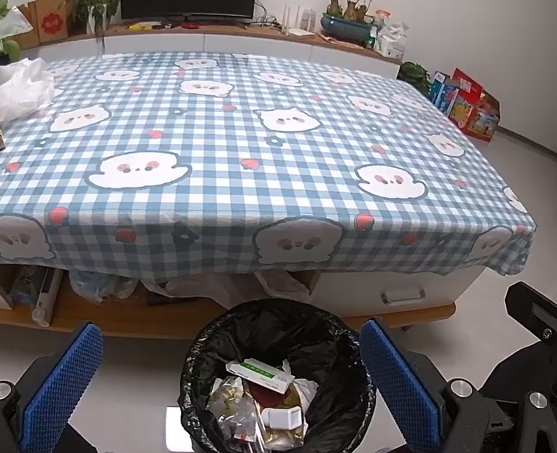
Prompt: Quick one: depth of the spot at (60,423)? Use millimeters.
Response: 62mm

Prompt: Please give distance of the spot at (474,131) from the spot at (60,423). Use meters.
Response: 2.619m

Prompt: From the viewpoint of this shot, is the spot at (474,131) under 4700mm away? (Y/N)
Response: Y

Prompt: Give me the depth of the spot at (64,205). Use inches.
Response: 11.5in

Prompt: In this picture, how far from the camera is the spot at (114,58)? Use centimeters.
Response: 64.8cm

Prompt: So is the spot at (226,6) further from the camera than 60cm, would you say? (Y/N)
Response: Y

